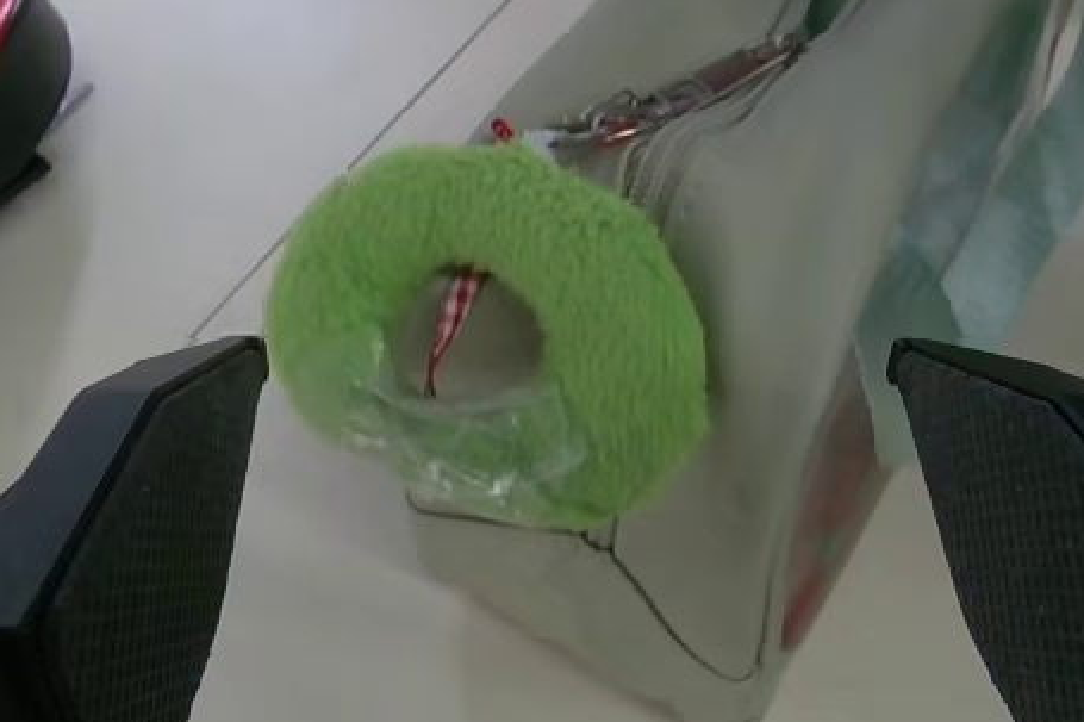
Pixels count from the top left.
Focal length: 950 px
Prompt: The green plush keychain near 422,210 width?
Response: 7.1 centimetres

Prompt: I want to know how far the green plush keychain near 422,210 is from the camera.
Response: 14.4 centimetres

